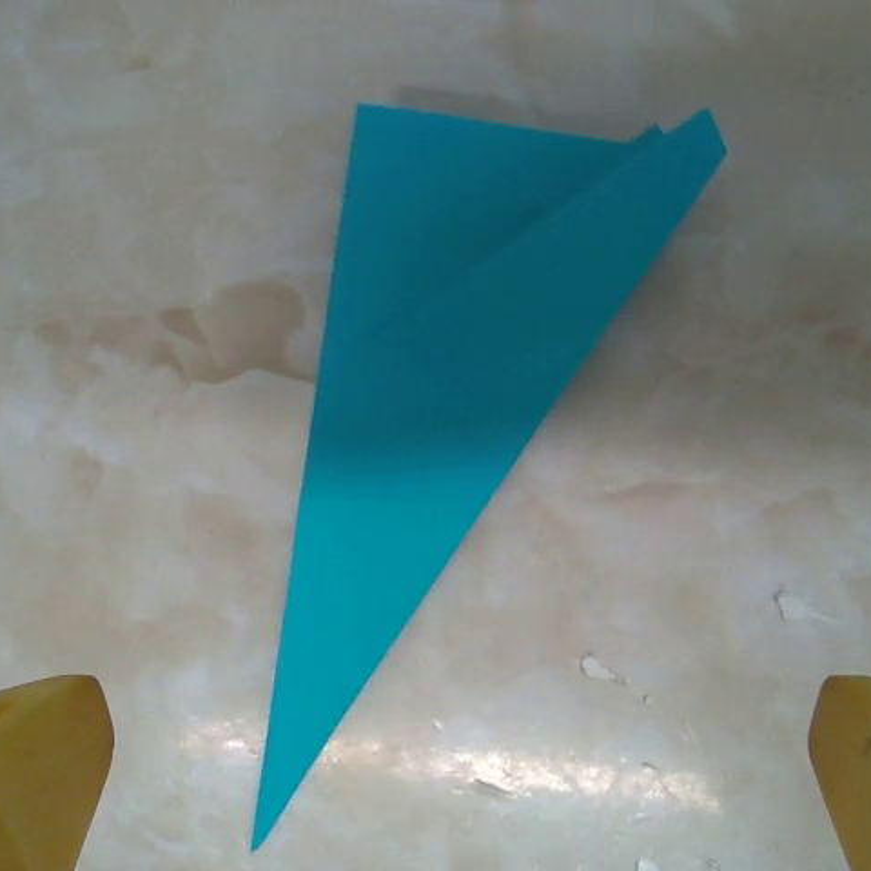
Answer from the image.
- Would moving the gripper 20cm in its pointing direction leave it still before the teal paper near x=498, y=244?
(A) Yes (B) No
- B
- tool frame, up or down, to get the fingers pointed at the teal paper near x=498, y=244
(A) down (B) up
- B
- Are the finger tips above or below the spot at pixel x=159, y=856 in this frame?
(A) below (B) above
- B
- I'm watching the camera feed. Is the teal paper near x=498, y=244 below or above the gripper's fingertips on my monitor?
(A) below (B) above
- B
